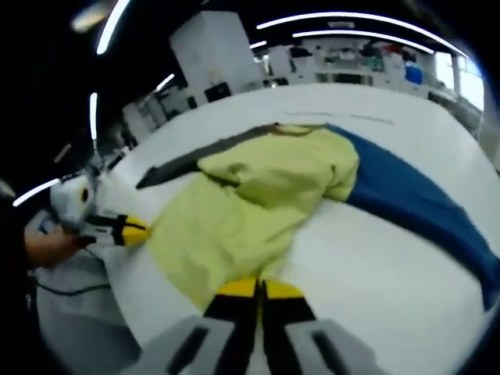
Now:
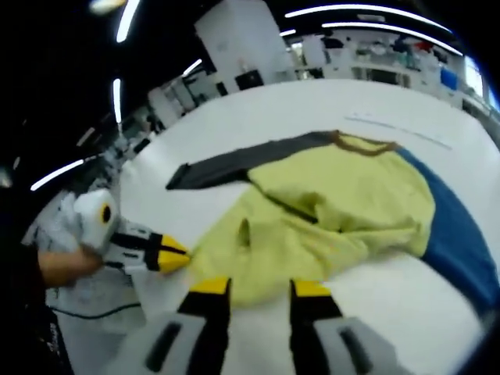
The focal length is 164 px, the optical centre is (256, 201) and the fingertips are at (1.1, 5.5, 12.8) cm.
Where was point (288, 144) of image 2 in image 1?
[234, 139]
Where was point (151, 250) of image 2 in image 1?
[118, 227]
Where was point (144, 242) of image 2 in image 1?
[113, 221]
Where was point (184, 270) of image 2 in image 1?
[145, 244]
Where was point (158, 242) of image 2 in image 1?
[124, 220]
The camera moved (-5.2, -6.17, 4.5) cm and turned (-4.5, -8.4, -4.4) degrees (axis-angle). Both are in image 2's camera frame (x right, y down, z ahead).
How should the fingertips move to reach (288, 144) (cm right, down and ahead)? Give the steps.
Match in image 1: (234, 139)
Lens distortion: too large to triangulate
Estimated depth ≈ 30.7 cm
Right of the camera ≈ 6.3 cm
Down from the camera ≈ -11.4 cm
Offset = (right, down, depth) − fingertips = (6.3, -11.4, 30.7) − (1.1, 5.5, 12.8) = (5.2, -16.9, 17.9) cm
If I closed now, would that point be between the fingertips? no
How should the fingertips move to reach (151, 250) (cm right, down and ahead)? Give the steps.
Match in image 1: (118, 227)
Lens distortion: too large to triangulate
Estimated depth ≈ 18.4 cm
Right of the camera ≈ -14.3 cm
Down from the camera ≈ 6.7 cm
Offset = (right, down, depth) − fingertips = (-14.3, 6.7, 18.4) − (1.1, 5.5, 12.8) = (-15.4, 1.2, 5.6) cm
If I closed now, would that point be between the fingertips? no
